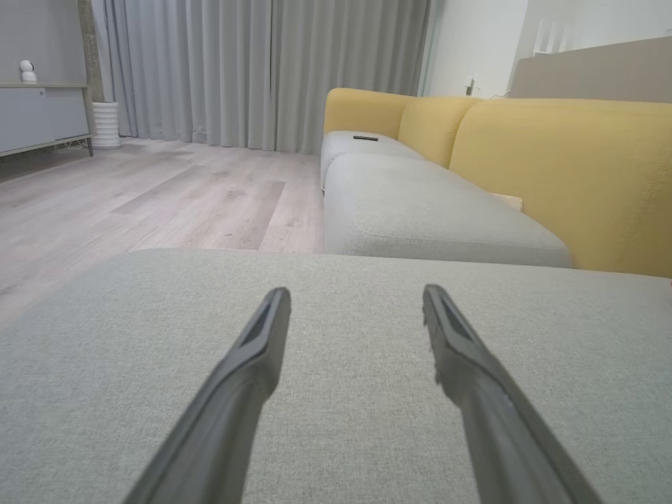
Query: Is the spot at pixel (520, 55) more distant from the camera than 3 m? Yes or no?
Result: no
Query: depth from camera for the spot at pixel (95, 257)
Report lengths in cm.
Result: Looks like 121.3 cm.
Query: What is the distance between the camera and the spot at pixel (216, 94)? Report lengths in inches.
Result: It's about 140.2 in away.
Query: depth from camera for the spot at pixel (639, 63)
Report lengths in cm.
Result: 100.8 cm from the camera.
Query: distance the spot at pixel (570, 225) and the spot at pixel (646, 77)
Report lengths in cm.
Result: About 60.7 cm, straight-line.
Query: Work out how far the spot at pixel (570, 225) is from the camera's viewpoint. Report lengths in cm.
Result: About 84.1 cm from the camera.
